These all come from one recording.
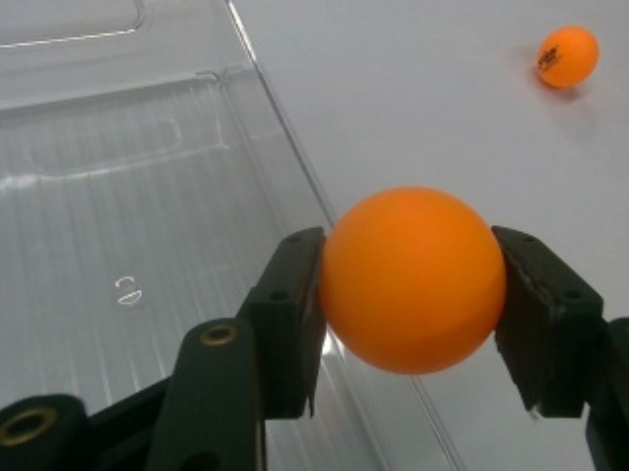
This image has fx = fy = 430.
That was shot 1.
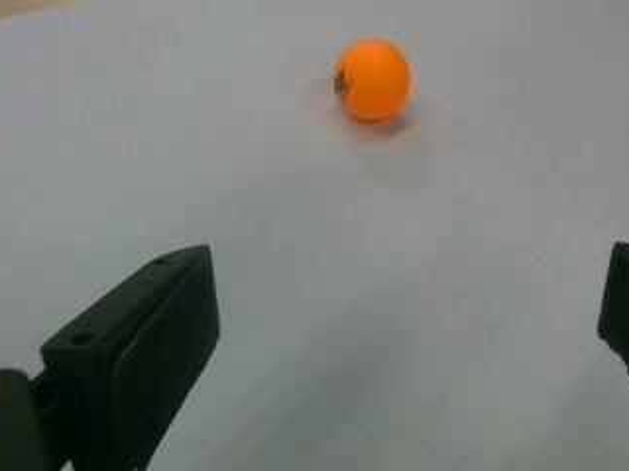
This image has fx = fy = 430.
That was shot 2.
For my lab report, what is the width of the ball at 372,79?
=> I'd put it at 37 mm.
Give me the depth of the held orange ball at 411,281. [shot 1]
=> Its depth is about 68 mm.
